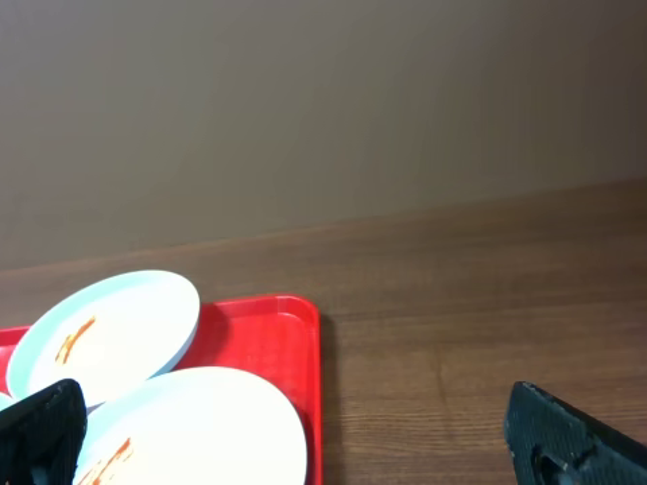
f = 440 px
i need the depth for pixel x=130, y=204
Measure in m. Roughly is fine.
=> 0.61 meters
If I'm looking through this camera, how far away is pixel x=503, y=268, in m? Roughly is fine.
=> 0.46 meters
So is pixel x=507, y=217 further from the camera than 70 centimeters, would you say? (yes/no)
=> No
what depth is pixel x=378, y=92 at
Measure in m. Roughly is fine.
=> 0.54 meters
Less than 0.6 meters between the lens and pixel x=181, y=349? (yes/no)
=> Yes
